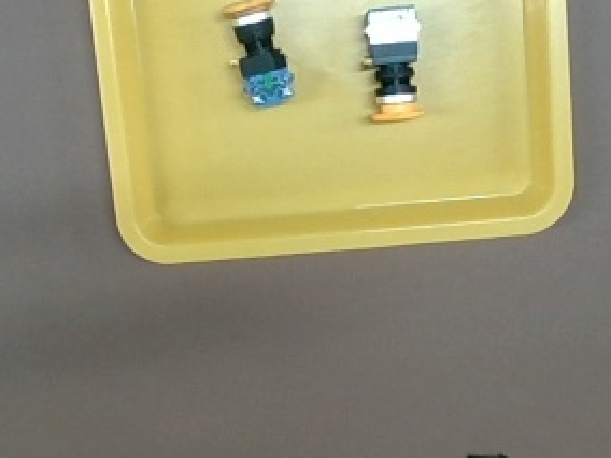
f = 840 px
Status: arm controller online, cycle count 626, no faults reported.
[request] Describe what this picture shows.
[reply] A yellow tray on a plain grayish-brown surface holds two push-button-like components with orange caps and black bodies, one with a blue end and the other with a white end.
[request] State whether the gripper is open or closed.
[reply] It can't be determined, because not enough of the gripper is visible in the photo.
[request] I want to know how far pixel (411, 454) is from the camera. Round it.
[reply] 68 cm.
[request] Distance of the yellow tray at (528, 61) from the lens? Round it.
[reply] 61 cm.
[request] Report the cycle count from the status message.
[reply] The cycle count is 626.
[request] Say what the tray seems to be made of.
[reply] The tray seems to be made of plastic.
